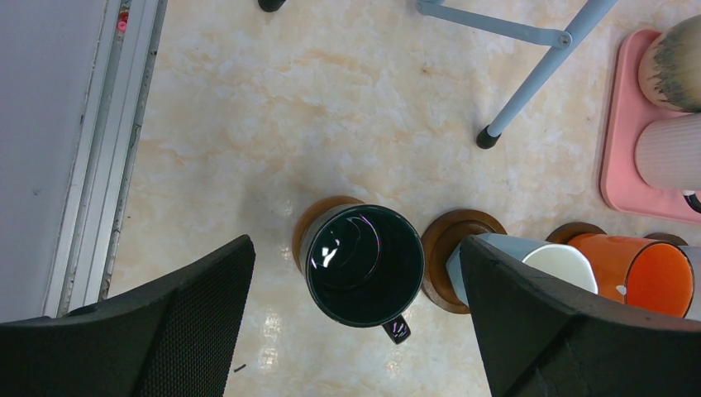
[INFO] distance between the surface at (191, 88) and the green cup seen at (361, 263): 21.6 centimeters
[INFO] the surface at (203, 312) z distance from camera: 9.9 centimeters
[INFO] range to the surface at (497, 177): 38.6 centimeters
[INFO] farther target (the surface at (679, 117), the green cup seen at (361, 263)): the surface at (679, 117)
[INFO] camera-to-surface at (263, 192) distance: 32.3 centimeters
